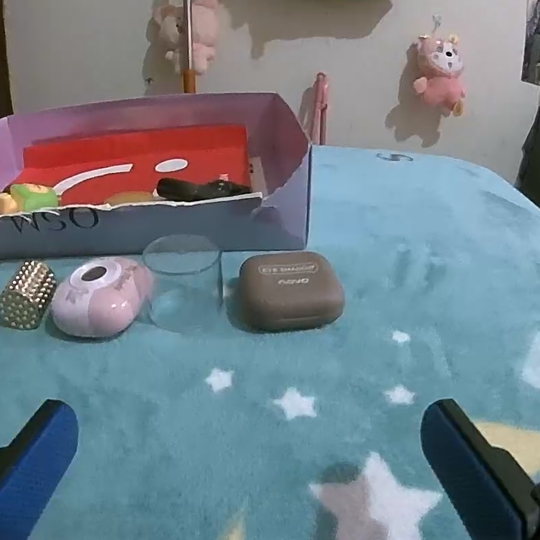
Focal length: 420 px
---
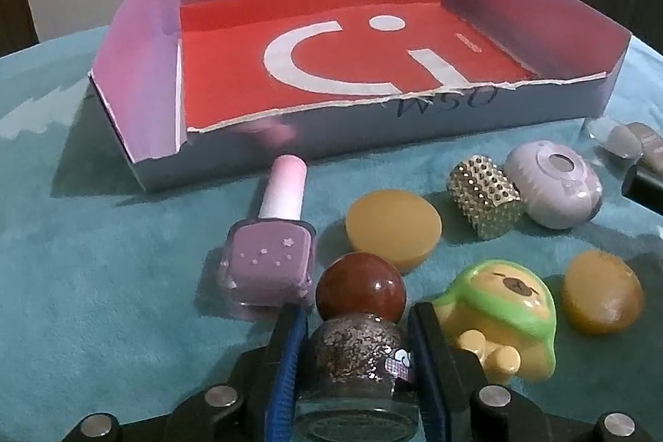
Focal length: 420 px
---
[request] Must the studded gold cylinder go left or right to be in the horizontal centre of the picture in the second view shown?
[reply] left
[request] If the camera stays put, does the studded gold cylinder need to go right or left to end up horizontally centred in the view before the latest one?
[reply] right
